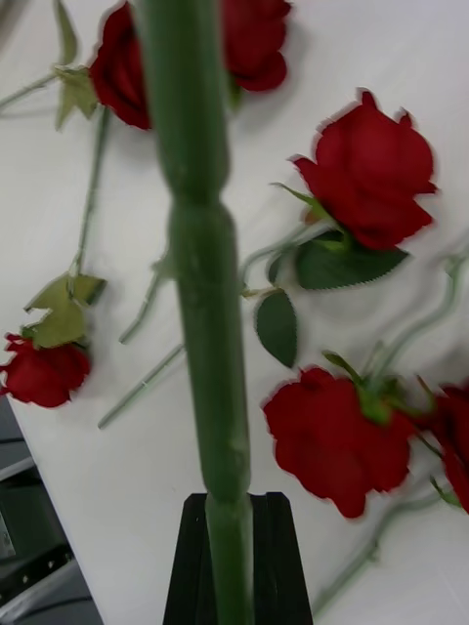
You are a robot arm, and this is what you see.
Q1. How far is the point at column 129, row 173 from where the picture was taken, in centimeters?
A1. roughly 36.7 centimeters

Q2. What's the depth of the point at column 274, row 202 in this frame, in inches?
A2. roughly 11.4 inches

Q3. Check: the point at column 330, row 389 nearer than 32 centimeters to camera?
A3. yep

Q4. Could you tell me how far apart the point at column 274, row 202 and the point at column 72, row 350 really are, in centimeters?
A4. roughly 22.0 centimeters

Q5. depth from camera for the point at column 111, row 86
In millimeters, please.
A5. roughly 308 millimeters

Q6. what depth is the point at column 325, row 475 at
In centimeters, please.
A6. roughly 19.3 centimeters

